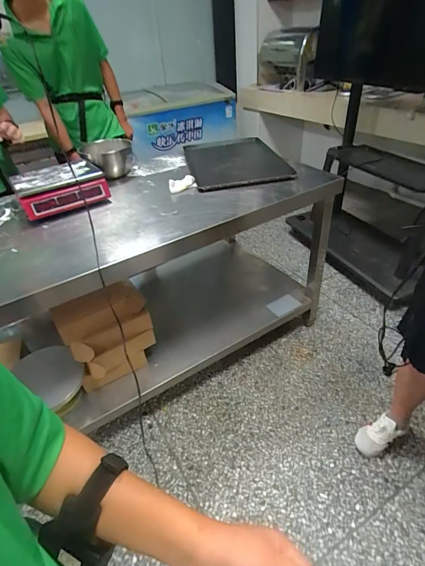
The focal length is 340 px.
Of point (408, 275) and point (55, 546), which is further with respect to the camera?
point (408, 275)

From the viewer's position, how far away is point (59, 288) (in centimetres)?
98.7

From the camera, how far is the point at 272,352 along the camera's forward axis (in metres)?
1.63

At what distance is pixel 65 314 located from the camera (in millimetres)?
1204

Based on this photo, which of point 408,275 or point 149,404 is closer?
point 149,404

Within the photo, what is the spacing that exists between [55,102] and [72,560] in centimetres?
196.4

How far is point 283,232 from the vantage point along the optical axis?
2513 millimetres

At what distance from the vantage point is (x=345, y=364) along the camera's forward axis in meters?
1.54

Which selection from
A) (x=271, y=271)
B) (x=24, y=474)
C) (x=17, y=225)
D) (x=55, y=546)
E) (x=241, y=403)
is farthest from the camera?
(x=271, y=271)

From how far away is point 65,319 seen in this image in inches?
47.31

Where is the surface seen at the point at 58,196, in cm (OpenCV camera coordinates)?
(-55.0, -31.0, 120.2)

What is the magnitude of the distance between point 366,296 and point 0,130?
196.3cm

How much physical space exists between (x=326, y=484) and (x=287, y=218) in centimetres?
178.5

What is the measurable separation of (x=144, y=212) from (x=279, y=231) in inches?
60.94

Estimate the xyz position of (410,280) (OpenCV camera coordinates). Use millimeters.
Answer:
(1019, -13, 1733)

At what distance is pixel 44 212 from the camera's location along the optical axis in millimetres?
1181

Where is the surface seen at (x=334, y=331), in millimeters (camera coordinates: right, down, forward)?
(622, 247, 1719)

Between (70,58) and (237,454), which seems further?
(70,58)

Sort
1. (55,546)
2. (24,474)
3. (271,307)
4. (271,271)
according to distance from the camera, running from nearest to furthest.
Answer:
(24,474) → (55,546) → (271,307) → (271,271)

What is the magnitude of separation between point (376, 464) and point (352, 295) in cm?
94.8

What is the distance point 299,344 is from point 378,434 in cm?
53.2

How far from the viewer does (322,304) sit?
1.89m

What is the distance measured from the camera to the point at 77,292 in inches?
39.32
